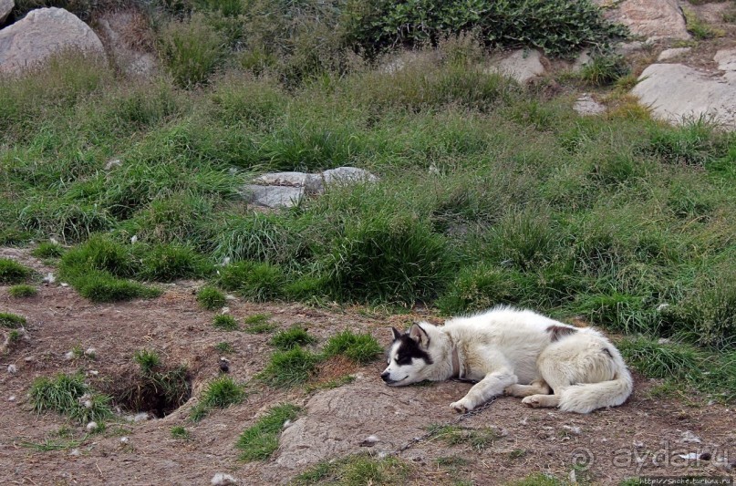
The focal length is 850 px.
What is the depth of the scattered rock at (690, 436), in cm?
514.1
